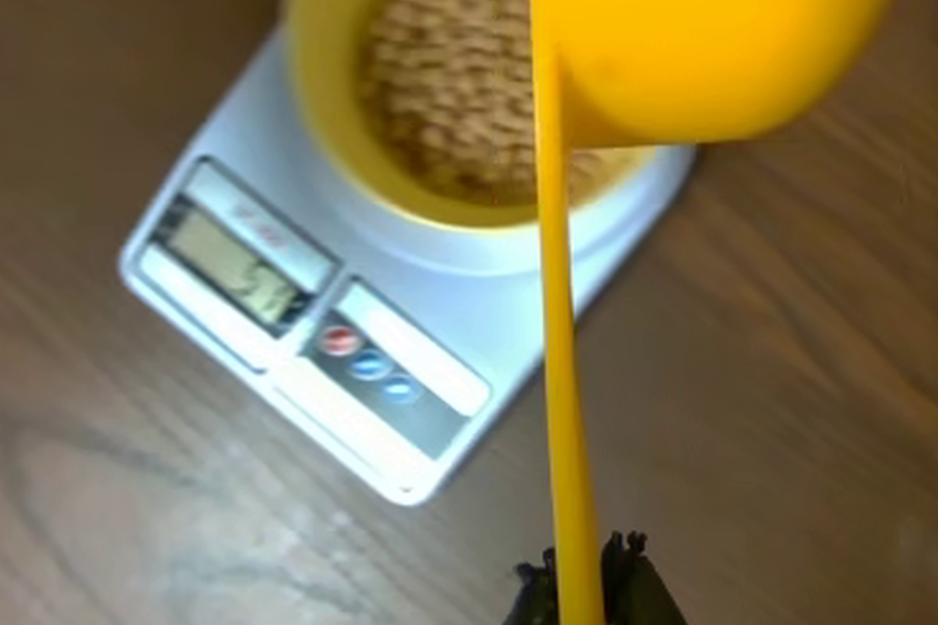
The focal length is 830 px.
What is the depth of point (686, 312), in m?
0.321
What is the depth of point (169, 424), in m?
0.335
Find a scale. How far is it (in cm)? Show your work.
Location: (355, 307)
Endpoints: (184, 153), (509, 400)
Size in the image = sqrt((509 - 184)^2 + (400 - 153)^2) = 408 px
Real size ≈ 15.3 cm
Depth = focal length * real size / size in the image = 830 * 15.3 / 408 = 31.1 cm
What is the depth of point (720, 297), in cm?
32.0
